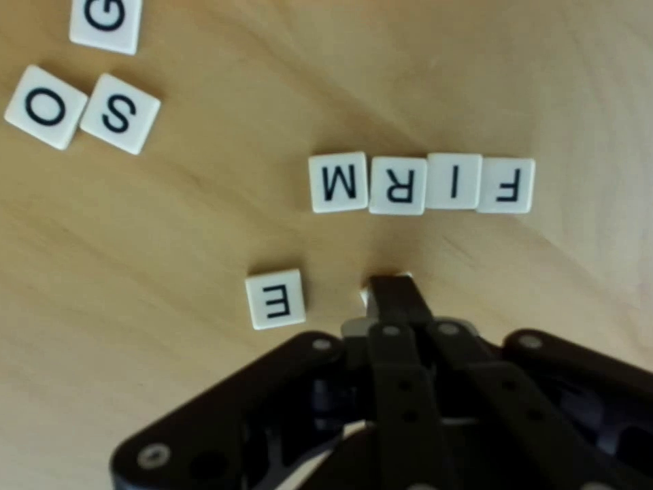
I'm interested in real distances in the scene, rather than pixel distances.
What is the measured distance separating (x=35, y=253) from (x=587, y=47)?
7.69 inches

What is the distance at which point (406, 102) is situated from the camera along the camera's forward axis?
0.548ft

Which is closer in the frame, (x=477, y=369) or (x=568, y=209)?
(x=477, y=369)

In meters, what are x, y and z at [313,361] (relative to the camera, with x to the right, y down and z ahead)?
(-0.003, 0.026, 0.113)

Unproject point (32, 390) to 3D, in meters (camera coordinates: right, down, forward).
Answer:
(-0.102, 0.050, 0.168)

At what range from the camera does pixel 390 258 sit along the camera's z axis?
17.7 centimetres

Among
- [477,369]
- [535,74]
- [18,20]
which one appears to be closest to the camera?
[477,369]

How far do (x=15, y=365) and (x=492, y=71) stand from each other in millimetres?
189

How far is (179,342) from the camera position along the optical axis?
17.2 centimetres

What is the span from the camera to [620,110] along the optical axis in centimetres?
17.8

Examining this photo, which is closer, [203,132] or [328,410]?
[328,410]

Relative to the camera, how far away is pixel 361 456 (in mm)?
87

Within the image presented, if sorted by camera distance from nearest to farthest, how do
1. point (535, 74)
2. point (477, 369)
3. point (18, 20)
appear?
point (477, 369) → point (18, 20) → point (535, 74)

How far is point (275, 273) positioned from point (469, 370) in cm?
8.1

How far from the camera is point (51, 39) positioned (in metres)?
0.15

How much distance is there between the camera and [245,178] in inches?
6.46

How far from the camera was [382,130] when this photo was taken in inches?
6.60

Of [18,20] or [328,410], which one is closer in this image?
[328,410]

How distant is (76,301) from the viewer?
0.538 feet

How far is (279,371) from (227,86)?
9.5 cm

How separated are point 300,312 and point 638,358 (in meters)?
0.13

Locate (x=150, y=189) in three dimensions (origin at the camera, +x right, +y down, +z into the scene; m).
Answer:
(-0.057, -0.018, 0.160)

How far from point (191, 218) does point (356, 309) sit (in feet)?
0.21
